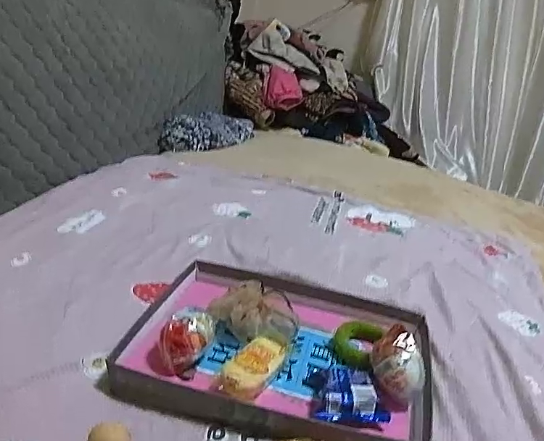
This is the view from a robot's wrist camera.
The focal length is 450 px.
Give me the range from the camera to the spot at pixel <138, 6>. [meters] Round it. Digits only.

1.22

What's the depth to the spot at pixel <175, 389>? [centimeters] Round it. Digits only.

36

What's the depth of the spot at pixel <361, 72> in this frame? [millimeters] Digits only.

2612

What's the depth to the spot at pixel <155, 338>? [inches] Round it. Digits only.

18

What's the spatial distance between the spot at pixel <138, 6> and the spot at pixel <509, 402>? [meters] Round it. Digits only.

1.36

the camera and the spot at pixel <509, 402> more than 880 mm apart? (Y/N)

N.

